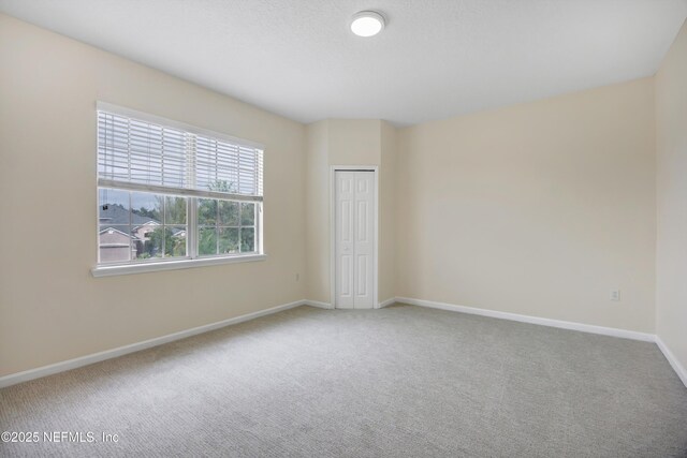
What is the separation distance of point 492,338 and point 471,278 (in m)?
1.17

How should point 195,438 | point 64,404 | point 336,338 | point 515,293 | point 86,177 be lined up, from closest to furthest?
1. point 195,438
2. point 64,404
3. point 86,177
4. point 336,338
5. point 515,293

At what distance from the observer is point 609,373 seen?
2742 mm

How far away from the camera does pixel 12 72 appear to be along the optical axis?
252 centimetres

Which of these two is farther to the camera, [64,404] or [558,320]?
[558,320]

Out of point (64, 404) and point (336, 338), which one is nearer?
point (64, 404)

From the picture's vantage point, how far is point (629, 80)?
3547mm

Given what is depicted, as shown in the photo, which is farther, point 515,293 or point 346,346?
point 515,293

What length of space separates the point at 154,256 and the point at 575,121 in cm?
496

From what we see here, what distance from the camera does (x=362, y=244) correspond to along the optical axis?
4.96 m

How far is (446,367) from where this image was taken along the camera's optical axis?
113 inches

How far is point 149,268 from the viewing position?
10.7 ft

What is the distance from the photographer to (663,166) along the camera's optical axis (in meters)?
3.17

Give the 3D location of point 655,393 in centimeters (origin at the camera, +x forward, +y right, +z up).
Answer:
(242, 229, -121)

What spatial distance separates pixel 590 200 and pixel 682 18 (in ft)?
5.92

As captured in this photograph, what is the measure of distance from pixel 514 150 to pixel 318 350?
3.49m

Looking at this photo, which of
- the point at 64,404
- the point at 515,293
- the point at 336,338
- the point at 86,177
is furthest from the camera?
the point at 515,293

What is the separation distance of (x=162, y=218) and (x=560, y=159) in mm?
4613

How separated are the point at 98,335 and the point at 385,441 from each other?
105 inches

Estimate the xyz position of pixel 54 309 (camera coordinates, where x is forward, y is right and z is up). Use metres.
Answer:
(2.71, -2.38, -0.66)

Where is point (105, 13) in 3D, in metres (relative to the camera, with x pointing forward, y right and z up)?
(2.47, -1.79, 1.62)

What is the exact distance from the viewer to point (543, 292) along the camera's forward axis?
4.08m

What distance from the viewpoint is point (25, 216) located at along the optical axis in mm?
2568
